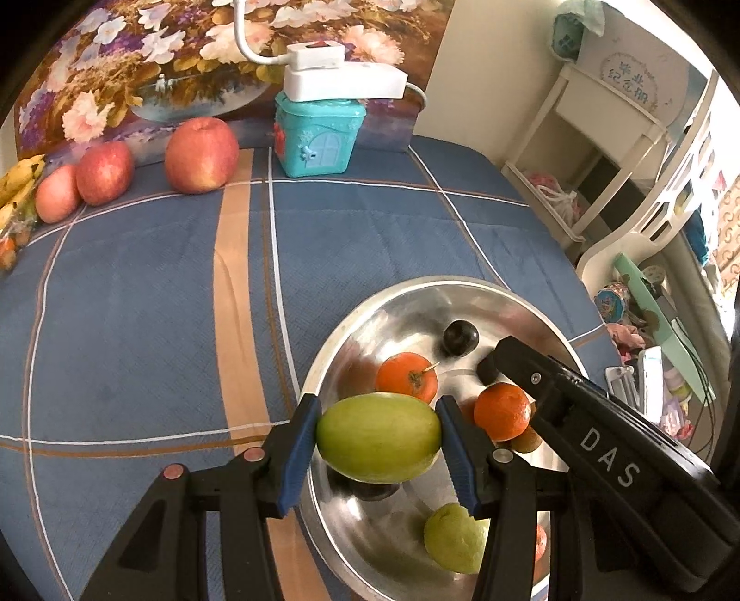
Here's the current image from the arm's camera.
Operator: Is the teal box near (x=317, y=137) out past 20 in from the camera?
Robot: no
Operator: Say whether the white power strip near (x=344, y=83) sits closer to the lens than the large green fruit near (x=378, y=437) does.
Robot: no
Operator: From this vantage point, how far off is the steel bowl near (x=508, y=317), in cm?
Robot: 20.7
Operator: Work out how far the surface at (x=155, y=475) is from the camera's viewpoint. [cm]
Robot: 10.8
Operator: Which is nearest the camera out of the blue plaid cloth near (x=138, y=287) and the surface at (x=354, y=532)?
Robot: surface at (x=354, y=532)
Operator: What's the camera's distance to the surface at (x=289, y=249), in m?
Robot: 0.197
